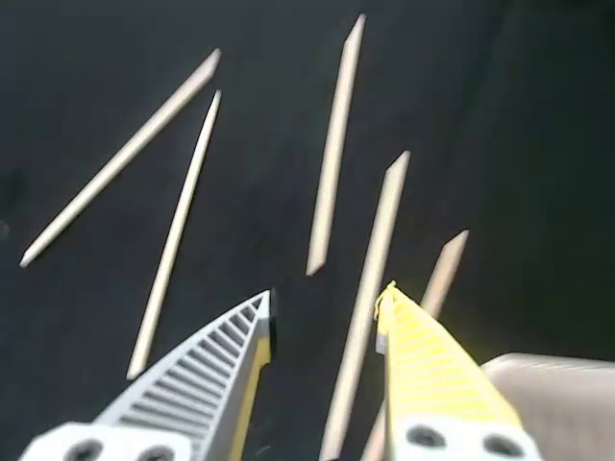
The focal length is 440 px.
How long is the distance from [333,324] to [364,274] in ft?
0.120

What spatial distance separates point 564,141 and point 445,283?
130 mm

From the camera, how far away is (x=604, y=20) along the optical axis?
321mm

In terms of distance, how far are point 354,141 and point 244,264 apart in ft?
0.367

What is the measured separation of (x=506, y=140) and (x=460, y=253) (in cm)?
8.6

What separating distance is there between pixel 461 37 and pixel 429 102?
0.197 ft

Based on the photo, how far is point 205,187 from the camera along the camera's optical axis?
0.293m

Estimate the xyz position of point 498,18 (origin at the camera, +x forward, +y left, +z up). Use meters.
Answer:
(0.324, -0.149, 0.154)

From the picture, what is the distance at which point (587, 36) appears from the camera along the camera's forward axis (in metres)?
0.317

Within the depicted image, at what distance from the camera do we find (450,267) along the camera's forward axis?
27.3 centimetres

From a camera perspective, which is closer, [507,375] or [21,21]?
[507,375]

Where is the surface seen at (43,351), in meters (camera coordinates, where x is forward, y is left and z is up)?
(0.269, 0.156, -0.077)

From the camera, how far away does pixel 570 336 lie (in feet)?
0.850

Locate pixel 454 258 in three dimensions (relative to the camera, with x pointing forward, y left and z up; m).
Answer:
(0.274, -0.098, -0.021)

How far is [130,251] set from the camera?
0.283 m

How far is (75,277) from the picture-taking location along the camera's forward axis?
280mm

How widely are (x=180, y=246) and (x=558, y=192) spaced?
24.8cm

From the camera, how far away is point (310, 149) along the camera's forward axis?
0.298 meters

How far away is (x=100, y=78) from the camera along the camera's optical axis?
0.319 meters

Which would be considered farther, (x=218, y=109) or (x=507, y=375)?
(x=218, y=109)

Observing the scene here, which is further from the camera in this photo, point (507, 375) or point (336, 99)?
point (336, 99)
